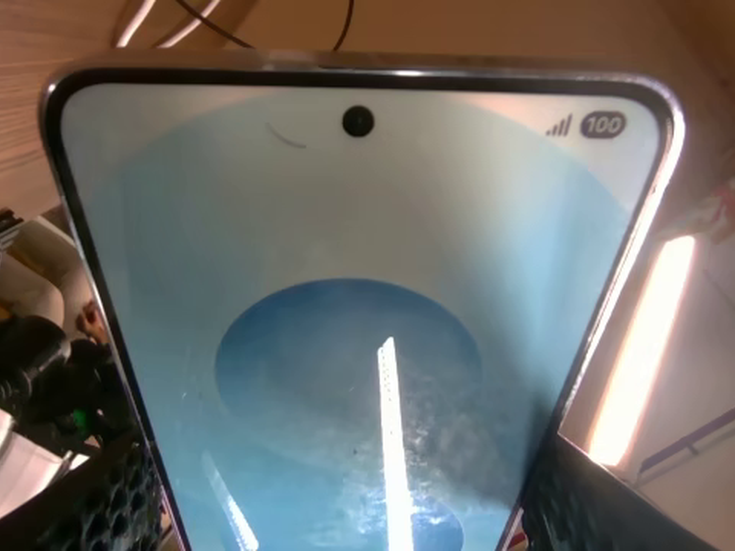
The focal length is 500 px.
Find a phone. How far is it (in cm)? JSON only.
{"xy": [362, 219], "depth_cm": 6.1}
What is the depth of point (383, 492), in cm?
8.9
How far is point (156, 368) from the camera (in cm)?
7.4
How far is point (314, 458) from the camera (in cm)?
8.4
